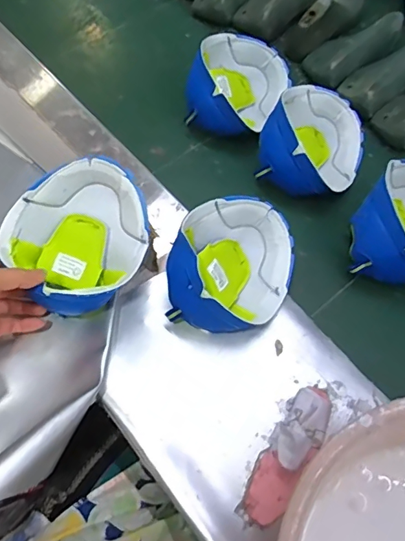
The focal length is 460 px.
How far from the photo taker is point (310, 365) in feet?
1.760

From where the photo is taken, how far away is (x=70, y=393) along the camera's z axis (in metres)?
0.503

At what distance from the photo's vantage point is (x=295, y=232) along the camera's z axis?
652 millimetres

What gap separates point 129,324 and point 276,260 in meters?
0.203

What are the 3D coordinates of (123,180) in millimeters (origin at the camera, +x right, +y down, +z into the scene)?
(-93, -106, 545)

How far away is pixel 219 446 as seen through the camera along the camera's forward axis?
50.2 cm

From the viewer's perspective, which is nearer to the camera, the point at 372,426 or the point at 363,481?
the point at 372,426

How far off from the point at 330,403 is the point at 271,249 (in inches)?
7.93

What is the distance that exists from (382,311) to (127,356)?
333mm

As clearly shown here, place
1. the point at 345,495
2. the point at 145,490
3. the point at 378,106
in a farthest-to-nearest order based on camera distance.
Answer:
the point at 378,106 > the point at 145,490 > the point at 345,495

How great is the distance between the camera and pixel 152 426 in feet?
1.655

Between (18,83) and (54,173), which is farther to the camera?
(18,83)

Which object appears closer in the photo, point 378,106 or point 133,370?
point 133,370

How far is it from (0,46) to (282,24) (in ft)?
1.590

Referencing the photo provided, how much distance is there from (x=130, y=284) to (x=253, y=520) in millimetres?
298

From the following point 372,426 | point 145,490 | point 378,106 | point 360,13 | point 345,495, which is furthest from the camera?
point 360,13

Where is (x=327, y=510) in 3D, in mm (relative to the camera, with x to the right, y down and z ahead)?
(121, 233, 447)

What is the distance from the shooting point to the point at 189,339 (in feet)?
1.818

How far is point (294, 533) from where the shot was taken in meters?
0.357

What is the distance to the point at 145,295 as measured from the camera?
0.573m

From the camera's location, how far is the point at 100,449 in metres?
0.565

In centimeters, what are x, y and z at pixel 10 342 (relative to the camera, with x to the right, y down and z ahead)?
(-22.5, 8.4, 54.0)

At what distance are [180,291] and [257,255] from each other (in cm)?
13.3
